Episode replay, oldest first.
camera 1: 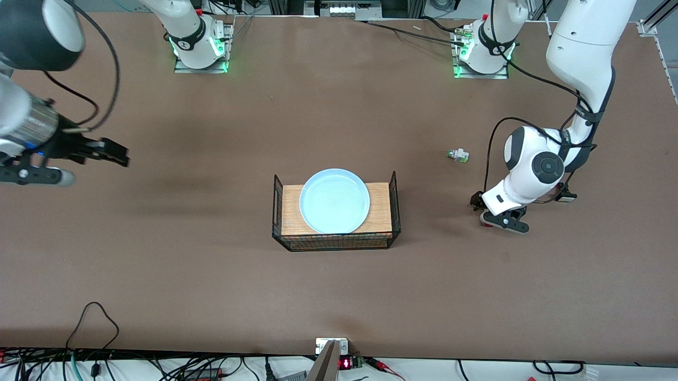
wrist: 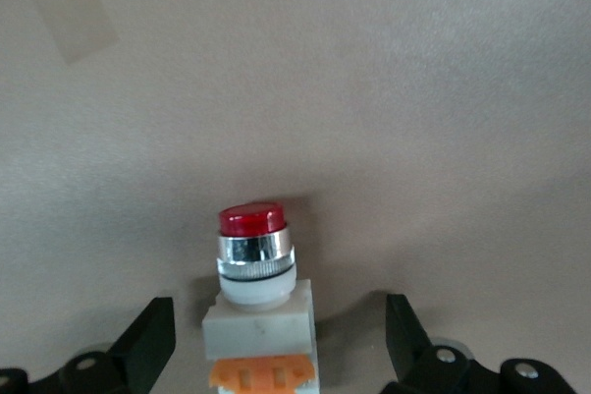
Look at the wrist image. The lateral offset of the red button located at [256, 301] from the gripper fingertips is 0.3 inches left.
